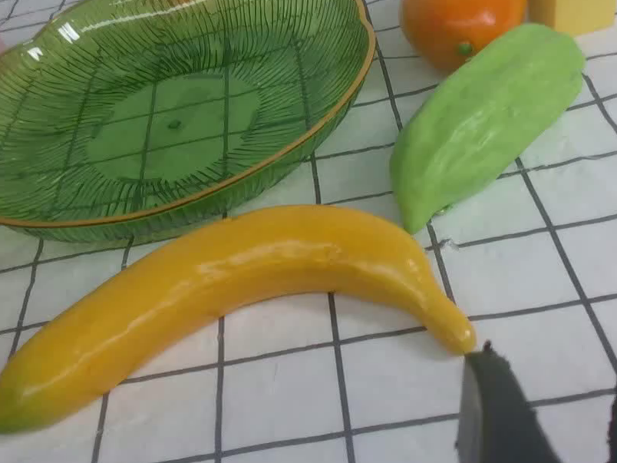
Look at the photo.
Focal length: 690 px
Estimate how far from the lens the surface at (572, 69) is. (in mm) Estimated at 319 millimeters.
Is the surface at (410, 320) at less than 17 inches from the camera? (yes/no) yes
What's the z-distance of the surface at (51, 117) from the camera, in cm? Somewhere near 44.2 centimeters.
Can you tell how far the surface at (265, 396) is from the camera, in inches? About 10.3 inches.
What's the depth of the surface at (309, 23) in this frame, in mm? About 434 millimeters from the camera.
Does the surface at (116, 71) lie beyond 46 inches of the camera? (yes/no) no
